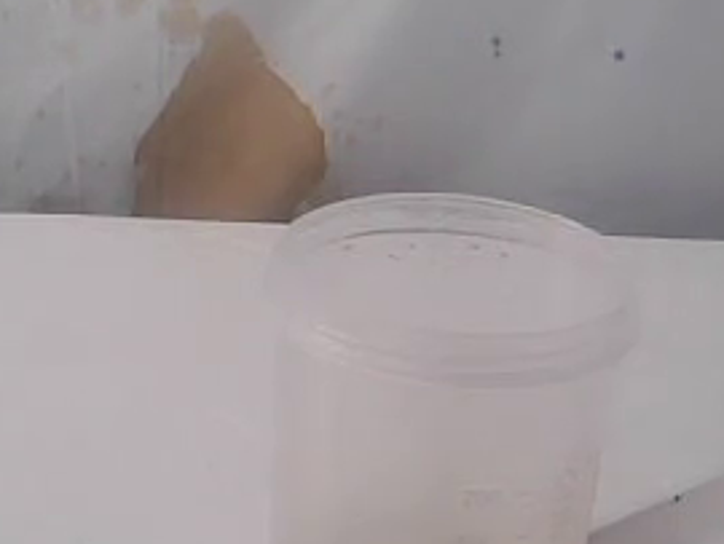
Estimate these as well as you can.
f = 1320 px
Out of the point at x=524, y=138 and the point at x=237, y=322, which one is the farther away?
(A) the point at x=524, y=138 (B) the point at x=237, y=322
A
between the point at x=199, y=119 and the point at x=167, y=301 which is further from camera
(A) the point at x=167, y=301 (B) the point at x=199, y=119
B
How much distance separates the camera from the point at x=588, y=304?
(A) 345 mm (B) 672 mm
A
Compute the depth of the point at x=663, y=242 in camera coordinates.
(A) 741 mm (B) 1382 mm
A
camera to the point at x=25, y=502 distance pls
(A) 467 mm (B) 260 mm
A
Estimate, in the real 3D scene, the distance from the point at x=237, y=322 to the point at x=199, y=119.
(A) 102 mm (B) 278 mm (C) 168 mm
C
